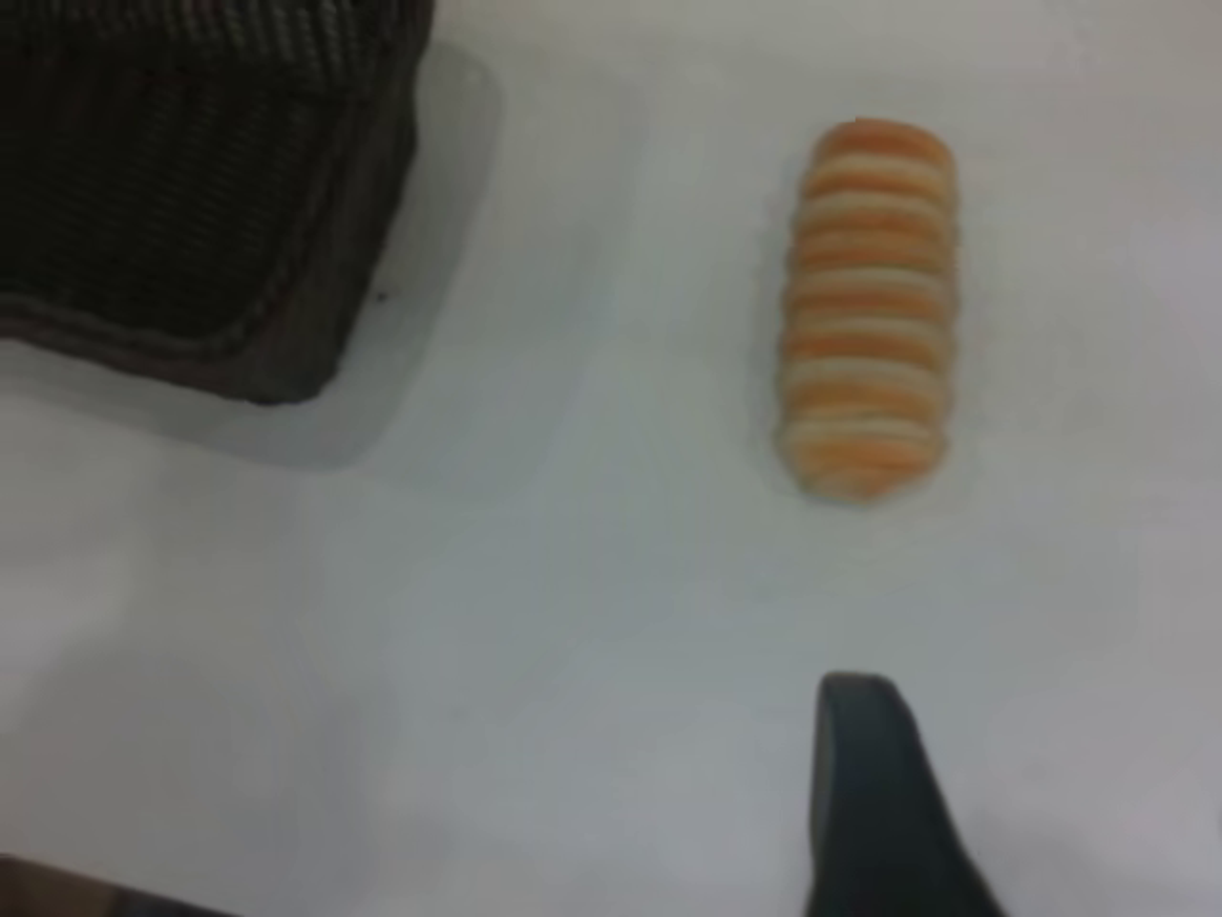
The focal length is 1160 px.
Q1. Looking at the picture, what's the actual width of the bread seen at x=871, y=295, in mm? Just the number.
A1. 60

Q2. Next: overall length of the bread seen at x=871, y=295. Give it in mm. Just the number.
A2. 143

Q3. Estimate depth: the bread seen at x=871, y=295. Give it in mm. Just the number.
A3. 415

